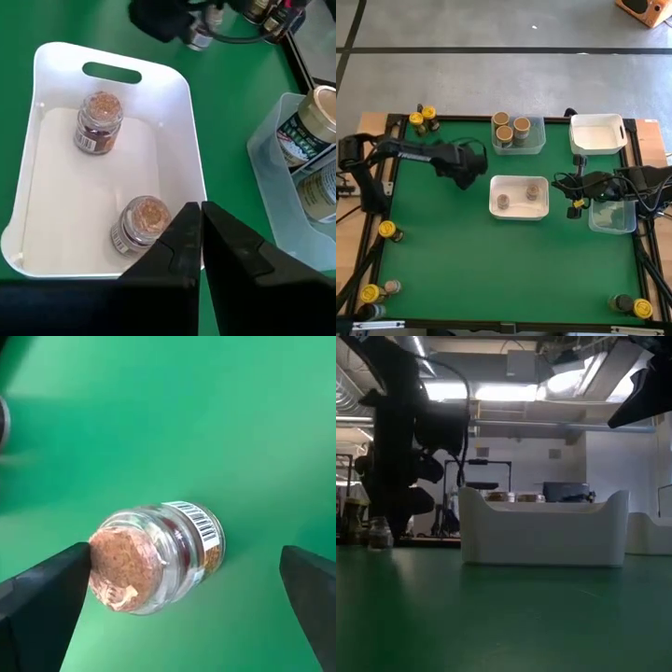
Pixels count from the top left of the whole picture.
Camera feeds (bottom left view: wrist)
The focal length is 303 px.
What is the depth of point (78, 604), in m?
0.097
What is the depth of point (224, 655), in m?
0.143
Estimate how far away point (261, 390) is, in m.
0.124
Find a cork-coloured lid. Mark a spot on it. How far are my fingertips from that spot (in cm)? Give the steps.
Where the fingertips would meet: pixel (178, 560), depth ≈ 11.0 cm
Cork-coloured lid: pixel (153, 558), depth ≈ 10.0 cm
Forward = object depth - fingertip depth = 10.0 - 11.0 = -1.0 cm
Right of the fingertips ≈ -0.9 cm
Down from the fingertips ≈ -0.2 cm
Total distance = √(forward² + right² + down²) = √((-1.0)² + (-0.9)² + (-0.2)²) = 1.4 cm
